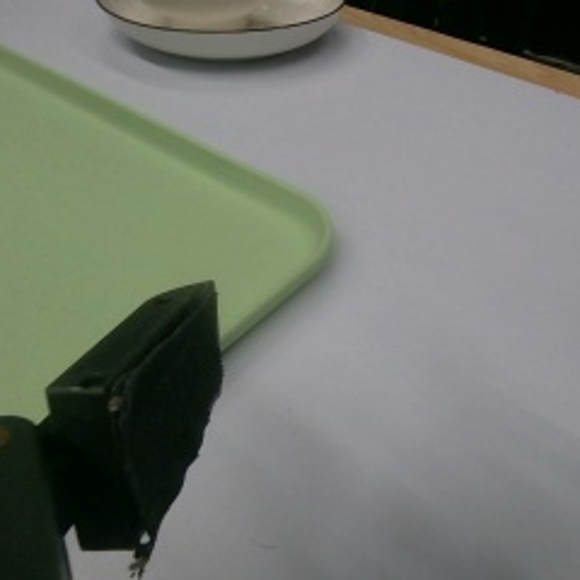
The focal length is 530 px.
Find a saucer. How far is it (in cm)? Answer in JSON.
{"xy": [143, 25], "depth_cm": 33.0}
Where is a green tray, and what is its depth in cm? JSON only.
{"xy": [44, 209], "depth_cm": 23.7}
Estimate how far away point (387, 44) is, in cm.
41.4
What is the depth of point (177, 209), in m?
0.243
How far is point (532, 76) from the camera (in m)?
0.442
